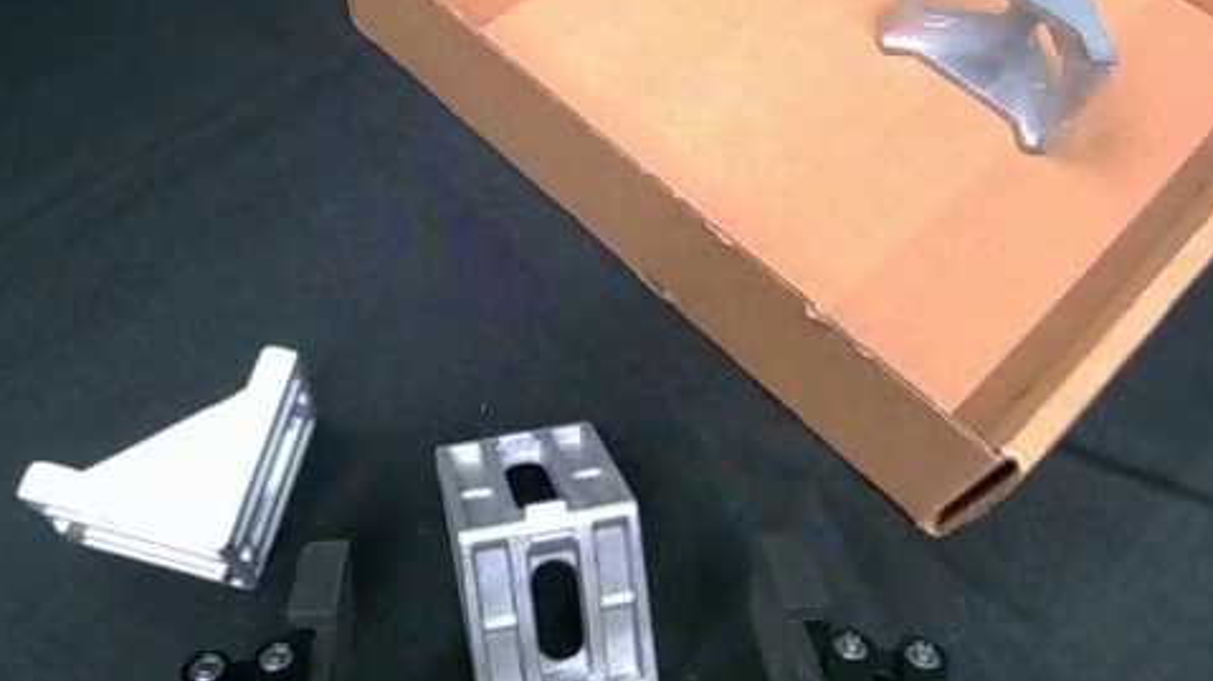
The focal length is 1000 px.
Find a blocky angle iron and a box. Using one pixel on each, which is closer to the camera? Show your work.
Blocky angle iron: at (548, 573), depth ≈ 18.8 cm
Box: at (631, 183), depth ≈ 22.0 cm
Comparison: 18.8 < 22.0
Answer: blocky angle iron
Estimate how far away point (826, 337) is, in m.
0.197
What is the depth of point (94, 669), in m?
0.192
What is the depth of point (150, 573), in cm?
20.3
